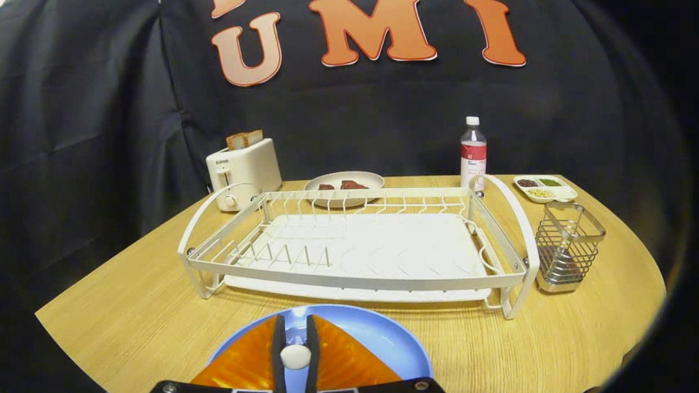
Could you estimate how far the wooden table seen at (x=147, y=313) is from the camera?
9.8 inches
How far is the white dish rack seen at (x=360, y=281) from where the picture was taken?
9.6 inches
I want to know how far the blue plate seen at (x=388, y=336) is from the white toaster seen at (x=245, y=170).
18.3 inches
